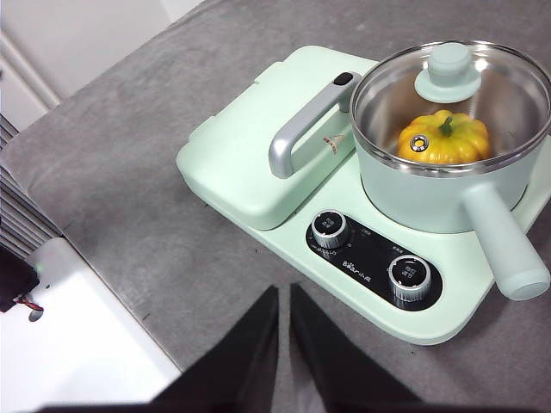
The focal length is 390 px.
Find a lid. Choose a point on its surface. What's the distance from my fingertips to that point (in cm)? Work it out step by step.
Where the fingertips would meet: pixel (285, 298), depth ≈ 12.3 cm
Lid: pixel (387, 105), depth ≈ 37.4 cm
Forward = object depth - fingertip depth = 37.4 - 12.3 = 25.1 cm
Right of the fingertips ≈ 10.0 cm
Down from the fingertips ≈ -12.6 cm
Straight-line distance = sqrt(forward^2 + right^2 + down^2) = sqrt(25.1^2 + 10.0^2 + (-12.6)^2) = 29.8 cm
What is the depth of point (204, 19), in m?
0.860
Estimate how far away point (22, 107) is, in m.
1.348
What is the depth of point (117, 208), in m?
0.563
